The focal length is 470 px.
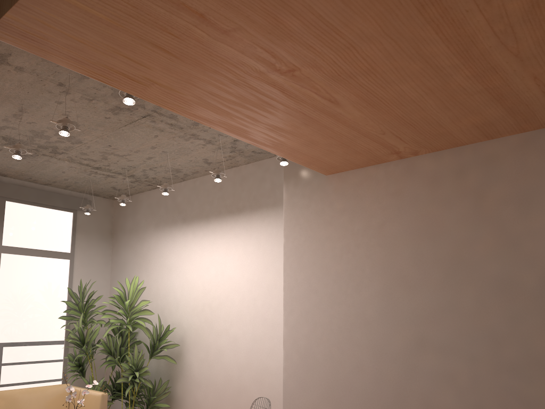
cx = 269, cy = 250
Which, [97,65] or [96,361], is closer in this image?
[97,65]

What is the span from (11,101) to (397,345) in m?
3.69

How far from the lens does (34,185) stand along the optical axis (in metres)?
6.44

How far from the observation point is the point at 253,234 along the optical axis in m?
5.37

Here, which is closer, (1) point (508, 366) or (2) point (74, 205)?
(1) point (508, 366)

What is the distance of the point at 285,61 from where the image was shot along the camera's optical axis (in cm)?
216

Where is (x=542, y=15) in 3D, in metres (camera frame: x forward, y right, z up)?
(1.82, 1.06, 0.91)

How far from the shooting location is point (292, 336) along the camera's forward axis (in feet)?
13.0

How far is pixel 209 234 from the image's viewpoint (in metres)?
5.85

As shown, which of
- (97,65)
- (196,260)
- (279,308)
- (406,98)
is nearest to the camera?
(97,65)

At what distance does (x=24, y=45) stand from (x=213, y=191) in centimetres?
386

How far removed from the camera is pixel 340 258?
3.75m

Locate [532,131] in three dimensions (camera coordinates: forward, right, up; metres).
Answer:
(2.94, 1.65, 0.74)

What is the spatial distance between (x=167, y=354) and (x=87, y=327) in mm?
1183

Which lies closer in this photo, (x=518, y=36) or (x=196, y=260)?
(x=518, y=36)

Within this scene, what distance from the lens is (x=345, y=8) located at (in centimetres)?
179

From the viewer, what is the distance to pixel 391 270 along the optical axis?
3454 millimetres

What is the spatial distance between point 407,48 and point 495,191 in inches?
55.4

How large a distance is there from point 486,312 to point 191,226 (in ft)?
13.1

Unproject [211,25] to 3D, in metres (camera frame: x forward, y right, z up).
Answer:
(1.90, -0.23, 0.91)

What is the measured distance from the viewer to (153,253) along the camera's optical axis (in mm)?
6562

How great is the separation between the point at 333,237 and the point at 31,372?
470 cm

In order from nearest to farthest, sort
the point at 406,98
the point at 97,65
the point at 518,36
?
the point at 518,36
the point at 97,65
the point at 406,98
